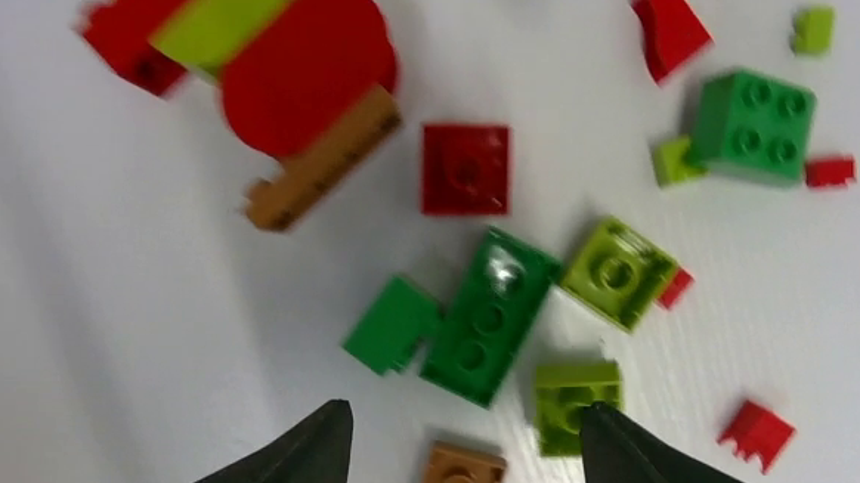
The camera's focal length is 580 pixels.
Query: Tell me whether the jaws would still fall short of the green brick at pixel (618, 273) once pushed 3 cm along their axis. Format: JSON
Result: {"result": true}
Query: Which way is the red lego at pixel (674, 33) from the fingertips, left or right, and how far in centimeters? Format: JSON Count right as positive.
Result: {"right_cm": 7.6}
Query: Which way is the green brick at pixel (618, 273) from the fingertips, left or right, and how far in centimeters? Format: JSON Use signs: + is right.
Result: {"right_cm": 5.6}
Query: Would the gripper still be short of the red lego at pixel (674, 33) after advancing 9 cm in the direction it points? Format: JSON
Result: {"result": true}
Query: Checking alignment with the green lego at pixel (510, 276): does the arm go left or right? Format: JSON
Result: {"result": "right"}
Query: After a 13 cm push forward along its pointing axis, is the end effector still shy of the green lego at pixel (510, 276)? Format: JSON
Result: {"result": false}
